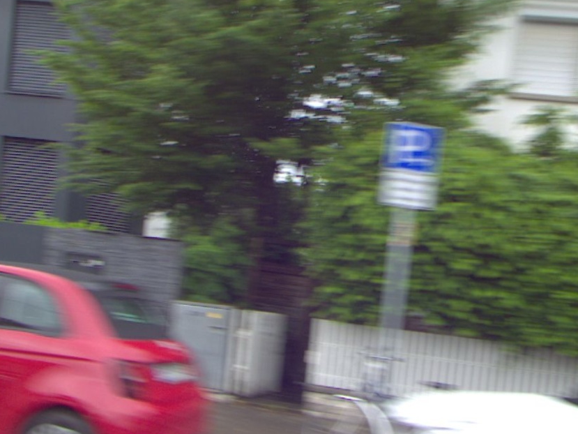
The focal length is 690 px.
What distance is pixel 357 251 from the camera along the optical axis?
27.0 ft

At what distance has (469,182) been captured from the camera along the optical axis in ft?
25.7

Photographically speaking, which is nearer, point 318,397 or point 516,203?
point 516,203

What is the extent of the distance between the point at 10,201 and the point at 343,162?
11.1 m

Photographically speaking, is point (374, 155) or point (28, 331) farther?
point (374, 155)

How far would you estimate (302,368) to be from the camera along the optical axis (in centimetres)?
1084

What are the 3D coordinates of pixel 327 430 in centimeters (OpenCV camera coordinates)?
(45, 242, 790)

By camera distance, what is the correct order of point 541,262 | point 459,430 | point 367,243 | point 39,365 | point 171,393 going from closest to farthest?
point 459,430, point 39,365, point 171,393, point 541,262, point 367,243

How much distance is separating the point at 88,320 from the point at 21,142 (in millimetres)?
13269

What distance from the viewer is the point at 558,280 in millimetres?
7631

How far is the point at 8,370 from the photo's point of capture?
15.2ft

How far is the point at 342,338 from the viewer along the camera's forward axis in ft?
27.9

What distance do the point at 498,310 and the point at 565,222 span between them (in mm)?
1221

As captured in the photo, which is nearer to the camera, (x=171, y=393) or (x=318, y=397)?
(x=171, y=393)

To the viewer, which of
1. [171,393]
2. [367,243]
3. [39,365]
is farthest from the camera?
[367,243]

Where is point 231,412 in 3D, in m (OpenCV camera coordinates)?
(-0.71, 2.29, 8.25)

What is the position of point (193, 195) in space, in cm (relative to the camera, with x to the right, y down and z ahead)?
(-146, -31, 1084)

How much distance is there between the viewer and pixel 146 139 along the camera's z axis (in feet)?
34.6

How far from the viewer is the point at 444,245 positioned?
7804 millimetres

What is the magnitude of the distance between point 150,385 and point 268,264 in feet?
21.0

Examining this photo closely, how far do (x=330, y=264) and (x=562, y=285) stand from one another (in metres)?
2.70

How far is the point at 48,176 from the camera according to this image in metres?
16.7

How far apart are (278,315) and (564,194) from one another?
4.89 meters
